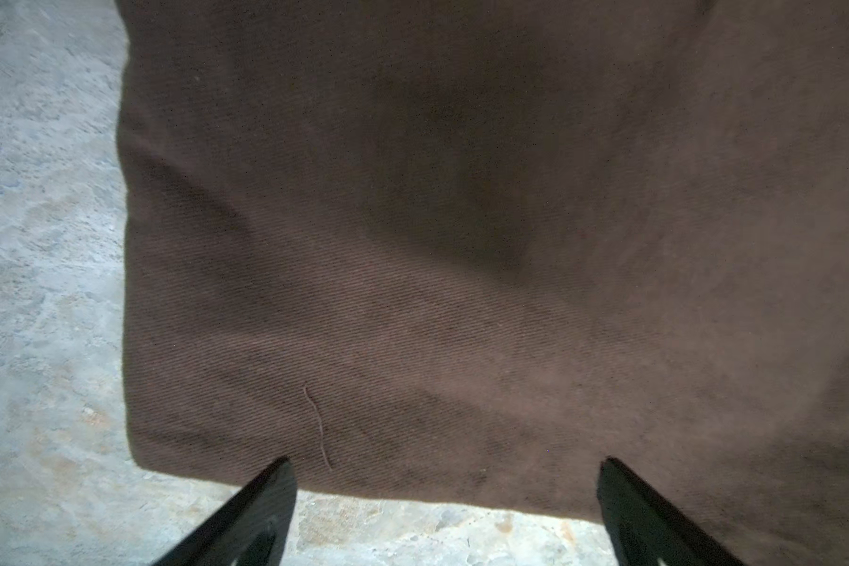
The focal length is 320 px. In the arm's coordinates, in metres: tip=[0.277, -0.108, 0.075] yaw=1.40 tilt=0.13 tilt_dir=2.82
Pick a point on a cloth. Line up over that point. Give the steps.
Cloth: at (542, 227)
Where the gripper would land: (440, 356)
Gap right in the picture ≈ 0.043 m
Gap up in the picture ≈ 0.058 m
Picture right, in the arm's axes = (cos(yaw), sin(yaw)) = (cos(1.40), sin(1.40)) = (0.170, 0.985)
Picture up, in the arm's axes = (-sin(yaw), cos(yaw)) = (-0.985, 0.170)
Move = gap right × picture right + gap up × picture up = 0.043 × (0.170, 0.985) + 0.058 × (-0.985, 0.170) = (-0.050, 0.052) m
Target = tip + move = (0.277, -0.108) + (-0.050, 0.052) = (0.227, -0.056) m
Length of the move = √((-0.050)² + 0.052²) = 0.072 m
Lined up before moving (within 0.02 m)? 0.072 ≥ 0.02, so no
